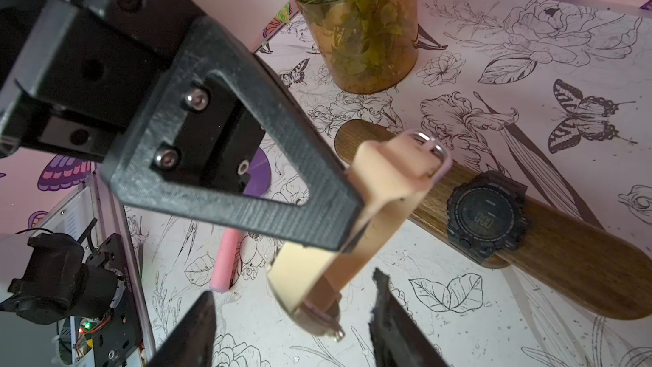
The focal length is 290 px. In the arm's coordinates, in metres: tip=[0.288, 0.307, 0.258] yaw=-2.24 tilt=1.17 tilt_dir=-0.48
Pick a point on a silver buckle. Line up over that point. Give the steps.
Silver buckle: at (437, 148)
Spot straight below the gripper: (294, 307)
Offset right in the picture ≈ 0.055 m
Offset up in the picture ≈ 0.040 m
Picture right, in the arm's axes = (cos(yaw), sin(yaw)) = (cos(-2.24), sin(-2.24)) = (-0.620, -0.784)
Picture up, in the arm's axes = (-sin(yaw), cos(yaw)) = (0.784, -0.620)
Move = offset right × picture right + offset up × picture up = 0.055 × (-0.620, -0.784) + 0.040 × (0.784, -0.620) = (-0.003, -0.068) m
New position = tip + move = (0.288, 0.307) + (-0.003, -0.068) = (0.285, 0.239) m
Length of the move = √((-0.003)² + (-0.068)²) = 0.068 m
Lined up before moving (within 0.02 m)? 0.068 ≥ 0.02, so no
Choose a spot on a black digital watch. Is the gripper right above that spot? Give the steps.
Black digital watch: at (486, 218)
Spot straight below the gripper: (294, 307)
Offset right in the picture ≈ 0.095 m
Offset up in the picture ≈ 0.076 m
Picture right, in the arm's axes = (cos(yaw), sin(yaw)) = (cos(-2.24), sin(-2.24)) = (-0.620, -0.784)
Picture up, in the arm's axes = (-sin(yaw), cos(yaw)) = (0.784, -0.620)
Move = offset right × picture right + offset up × picture up = 0.095 × (-0.620, -0.784) + 0.076 × (0.784, -0.620) = (0.001, -0.122) m
New position = tip + move = (0.288, 0.307) + (0.001, -0.122) = (0.289, 0.185) m
Length of the move = √(0.001² + (-0.122)²) = 0.122 m
Lined up (within 0.02 m)? 0.122 ≥ 0.02, so no
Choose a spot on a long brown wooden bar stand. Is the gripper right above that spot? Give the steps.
Long brown wooden bar stand: at (581, 273)
Spot straight below the gripper: (294, 307)
Offset right in the picture ≈ 0.138 m
Offset up in the picture ≈ 0.038 m
Picture right, in the arm's axes = (cos(yaw), sin(yaw)) = (cos(-2.24), sin(-2.24)) = (-0.620, -0.784)
Picture up, in the arm's axes = (-sin(yaw), cos(yaw)) = (0.784, -0.620)
Move = offset right × picture right + offset up × picture up = 0.138 × (-0.620, -0.784) + 0.038 × (0.784, -0.620) = (-0.056, -0.132) m
New position = tip + move = (0.288, 0.307) + (-0.056, -0.132) = (0.232, 0.175) m
Length of the move = √((-0.056)² + (-0.132)²) = 0.143 m
Lined up (within 0.02 m)? 0.143 ≥ 0.02, so no
